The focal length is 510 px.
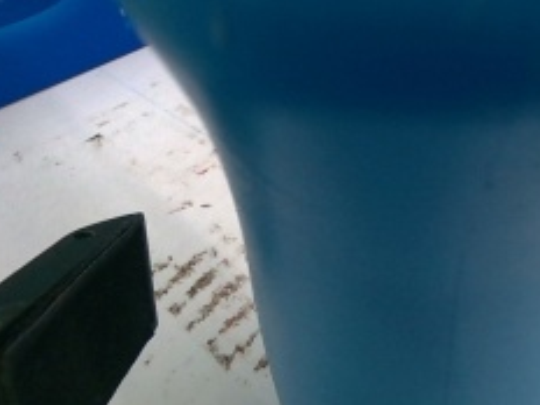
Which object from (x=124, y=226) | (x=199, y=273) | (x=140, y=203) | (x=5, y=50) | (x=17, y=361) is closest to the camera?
(x=17, y=361)

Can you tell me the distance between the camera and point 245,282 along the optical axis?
19.9 centimetres

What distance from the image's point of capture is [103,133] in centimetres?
30.0

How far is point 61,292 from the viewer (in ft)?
0.239

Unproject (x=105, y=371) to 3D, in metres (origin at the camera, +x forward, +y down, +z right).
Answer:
(0.082, 0.026, -0.025)

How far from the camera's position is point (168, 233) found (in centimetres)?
22.7

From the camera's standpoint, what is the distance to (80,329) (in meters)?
0.075

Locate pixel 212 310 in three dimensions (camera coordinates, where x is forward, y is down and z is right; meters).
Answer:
(0.192, 0.040, -0.020)

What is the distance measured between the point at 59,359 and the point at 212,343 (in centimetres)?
11.4

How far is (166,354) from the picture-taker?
0.182 metres

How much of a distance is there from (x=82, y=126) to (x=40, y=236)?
0.291 feet

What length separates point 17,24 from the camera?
326 millimetres

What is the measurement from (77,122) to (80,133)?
15 millimetres

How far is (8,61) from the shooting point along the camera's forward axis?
0.333 meters

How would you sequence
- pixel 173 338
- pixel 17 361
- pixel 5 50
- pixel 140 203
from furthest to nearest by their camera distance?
1. pixel 5 50
2. pixel 140 203
3. pixel 173 338
4. pixel 17 361

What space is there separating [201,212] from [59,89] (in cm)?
17.5

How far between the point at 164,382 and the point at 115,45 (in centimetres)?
26.4

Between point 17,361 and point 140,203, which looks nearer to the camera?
point 17,361

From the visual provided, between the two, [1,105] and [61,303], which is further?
[1,105]

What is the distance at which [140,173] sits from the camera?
265 mm

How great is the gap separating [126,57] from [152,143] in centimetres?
11.9

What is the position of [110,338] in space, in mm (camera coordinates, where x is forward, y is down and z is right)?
(83, 21, -24)

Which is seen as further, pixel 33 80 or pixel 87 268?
pixel 33 80
